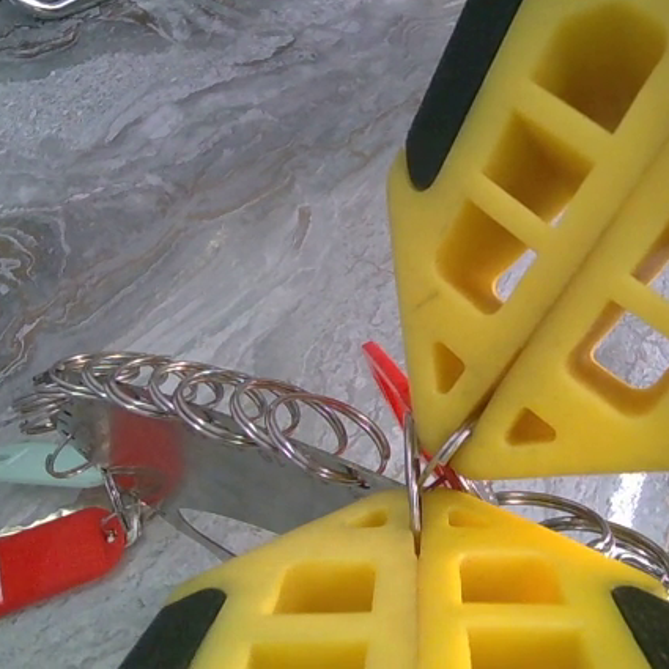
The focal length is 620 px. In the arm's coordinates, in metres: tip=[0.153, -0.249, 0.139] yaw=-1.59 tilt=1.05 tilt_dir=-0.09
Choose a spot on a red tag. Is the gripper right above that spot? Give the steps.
Red tag: at (40, 562)
Going straight down, the gripper lands at: (366, 622)
Offset right in the image ≈ -0.100 m
Offset up in the image ≈ 0.013 m
Image right, in the arm's axes = (cos(yaw), sin(yaw)) = (cos(-1.59), sin(-1.59)) = (-0.019, -1.000)
Image up, in the arm's axes = (-sin(yaw), cos(yaw)) = (1.000, -0.019)
Move = offset right · image right + offset up · image up = -0.100 · (-0.019, -1.000) + 0.013 · (1.000, -0.019) = (0.015, 0.100) m
Target = tip + move = (0.153, -0.249) + (0.015, 0.100) = (0.168, -0.149) m
Distance to move = √(0.015² + 0.100²) = 0.101 m
Lined up (within 0.02 m)? 0.101 ≥ 0.02, so no
